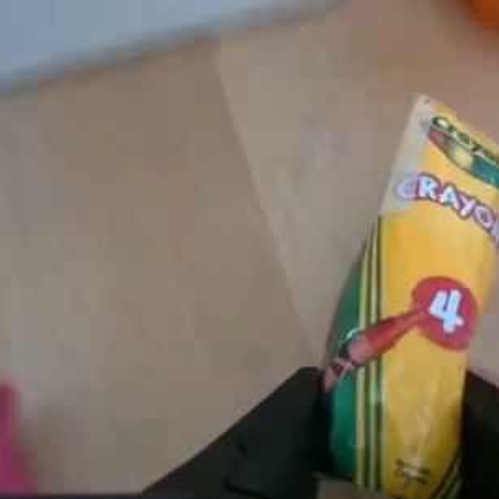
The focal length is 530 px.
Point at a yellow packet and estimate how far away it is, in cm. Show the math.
Position in the image: (421, 278)
Edges: (345, 287), (480, 315)
Size in the image = √((480 − 345)² + (315 − 287)²) = 138 px
Actual size ≈ 2.5 cm
Depth = focal length × actual size ÷ size in the image = 530 × 2.5 ÷ 138 = 9.6 cm
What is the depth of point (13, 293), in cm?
12.6
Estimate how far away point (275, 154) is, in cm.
15.6
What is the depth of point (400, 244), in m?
0.101
